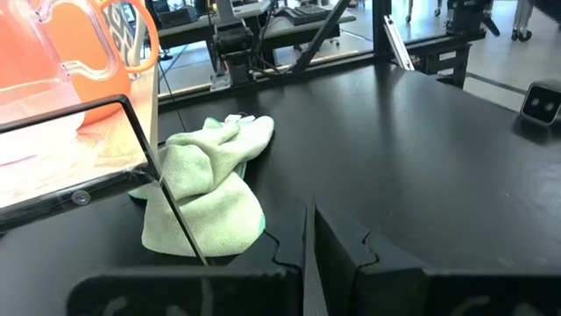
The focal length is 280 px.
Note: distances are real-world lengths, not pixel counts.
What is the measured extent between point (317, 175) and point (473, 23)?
2.279 ft

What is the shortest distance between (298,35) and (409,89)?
657 mm

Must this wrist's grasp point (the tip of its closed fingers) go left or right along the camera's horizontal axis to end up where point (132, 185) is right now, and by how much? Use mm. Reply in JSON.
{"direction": "left", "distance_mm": 86}

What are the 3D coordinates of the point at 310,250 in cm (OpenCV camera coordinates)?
(2.6, 8.2, 26.0)

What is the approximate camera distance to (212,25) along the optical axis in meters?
0.651

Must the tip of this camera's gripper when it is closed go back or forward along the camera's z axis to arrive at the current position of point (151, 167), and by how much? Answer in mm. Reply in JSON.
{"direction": "forward", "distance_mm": 34}

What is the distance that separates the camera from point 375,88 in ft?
1.829

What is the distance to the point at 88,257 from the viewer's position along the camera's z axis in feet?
1.004

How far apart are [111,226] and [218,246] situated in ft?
0.563

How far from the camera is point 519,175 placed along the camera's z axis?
292 millimetres

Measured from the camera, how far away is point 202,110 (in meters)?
0.638

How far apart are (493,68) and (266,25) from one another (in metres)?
2.838

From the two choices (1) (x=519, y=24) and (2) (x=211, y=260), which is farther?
(1) (x=519, y=24)

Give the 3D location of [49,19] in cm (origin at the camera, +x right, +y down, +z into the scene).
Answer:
(-12.0, -7.2, 14.5)

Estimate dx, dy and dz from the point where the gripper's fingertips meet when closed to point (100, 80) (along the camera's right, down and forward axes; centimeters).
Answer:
(-11.7, -6.6, 5.5)

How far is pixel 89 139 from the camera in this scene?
178 mm

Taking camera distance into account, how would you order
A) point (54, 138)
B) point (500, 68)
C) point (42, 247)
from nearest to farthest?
point (54, 138)
point (42, 247)
point (500, 68)

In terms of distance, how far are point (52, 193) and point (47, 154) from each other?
3.1 centimetres

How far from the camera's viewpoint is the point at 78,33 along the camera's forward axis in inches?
6.02

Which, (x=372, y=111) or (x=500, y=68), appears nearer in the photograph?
(x=372, y=111)

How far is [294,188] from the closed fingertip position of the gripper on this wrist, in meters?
0.232

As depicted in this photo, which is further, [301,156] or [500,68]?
[500,68]

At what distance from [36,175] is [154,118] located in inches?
3.44

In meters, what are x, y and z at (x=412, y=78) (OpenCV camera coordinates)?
(0.260, -0.164, 0.566)

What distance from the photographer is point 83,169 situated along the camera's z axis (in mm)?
147

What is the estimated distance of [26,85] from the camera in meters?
0.137

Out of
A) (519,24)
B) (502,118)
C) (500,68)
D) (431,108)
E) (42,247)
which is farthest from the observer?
(519,24)
